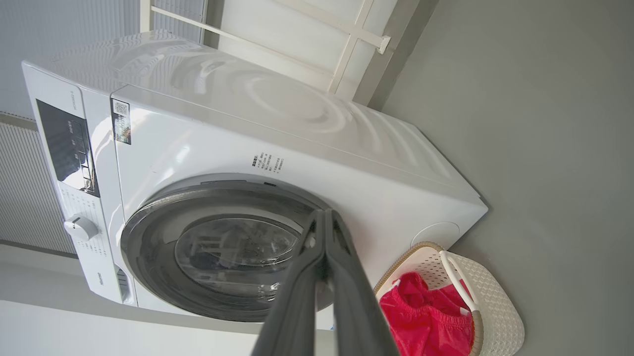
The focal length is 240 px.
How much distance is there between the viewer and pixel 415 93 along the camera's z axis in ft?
3.122

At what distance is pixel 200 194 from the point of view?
392 mm

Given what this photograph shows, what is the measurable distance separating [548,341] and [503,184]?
0.305m

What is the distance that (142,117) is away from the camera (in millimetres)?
356

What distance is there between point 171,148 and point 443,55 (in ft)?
2.999

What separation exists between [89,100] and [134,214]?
0.587 feet

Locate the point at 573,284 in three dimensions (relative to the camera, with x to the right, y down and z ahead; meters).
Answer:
(0.409, 0.137, 0.364)

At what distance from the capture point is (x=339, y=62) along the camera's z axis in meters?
1.214

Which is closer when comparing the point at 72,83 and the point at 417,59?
the point at 72,83

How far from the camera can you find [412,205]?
48.7 cm

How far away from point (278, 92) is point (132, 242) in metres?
0.439

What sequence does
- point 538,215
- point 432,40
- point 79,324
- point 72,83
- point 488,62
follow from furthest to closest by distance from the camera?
point 79,324
point 432,40
point 488,62
point 538,215
point 72,83

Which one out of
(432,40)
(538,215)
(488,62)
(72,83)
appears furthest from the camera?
(432,40)

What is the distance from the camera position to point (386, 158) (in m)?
0.500

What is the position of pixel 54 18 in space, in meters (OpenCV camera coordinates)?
(-1.175, -0.812, 1.014)

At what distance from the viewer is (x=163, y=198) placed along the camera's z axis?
39.2 centimetres

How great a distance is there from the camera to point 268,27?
1163mm

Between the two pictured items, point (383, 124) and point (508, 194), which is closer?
point (508, 194)

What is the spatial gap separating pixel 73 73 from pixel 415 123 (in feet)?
3.035

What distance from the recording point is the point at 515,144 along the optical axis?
1.684ft

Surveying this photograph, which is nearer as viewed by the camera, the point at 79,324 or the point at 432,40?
the point at 432,40

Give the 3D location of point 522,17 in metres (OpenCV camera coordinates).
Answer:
(0.497, -0.434, 0.550)

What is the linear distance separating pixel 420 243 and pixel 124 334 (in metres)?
2.115
